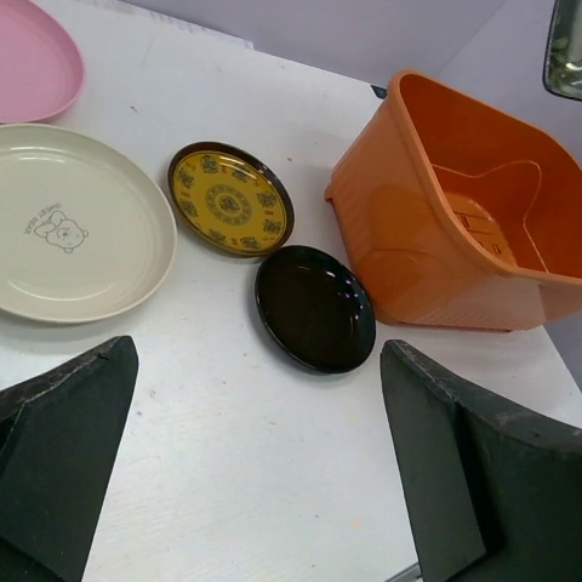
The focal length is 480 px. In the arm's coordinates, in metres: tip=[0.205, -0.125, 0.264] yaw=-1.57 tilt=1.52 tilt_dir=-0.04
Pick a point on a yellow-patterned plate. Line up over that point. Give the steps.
Yellow-patterned plate: pixel (229, 197)
Spot straight below the gripper: (84, 501)
Gap right in the image ~ 0.082 m
Gap up in the image ~ 0.326 m
Image right, in the arm's axes = (cos(yaw), sin(yaw)) = (cos(-1.57), sin(-1.57)) = (0.001, -1.000)
Image up, in the arm's axes = (-sin(yaw), cos(yaw)) = (1.000, 0.001)
Move = gap right * image right + gap up * image up = 0.082 * (0.001, -1.000) + 0.326 * (1.000, 0.001) = (0.326, -0.082) m
Goal = tip + move = (0.205, -0.125) + (0.326, -0.082) = (0.531, -0.207) m
Distance to move = sqrt(0.326**2 + (-0.082)**2) = 0.336 m
Lined up to begin with (within 0.02 m)? 0.336 >= 0.02, so no
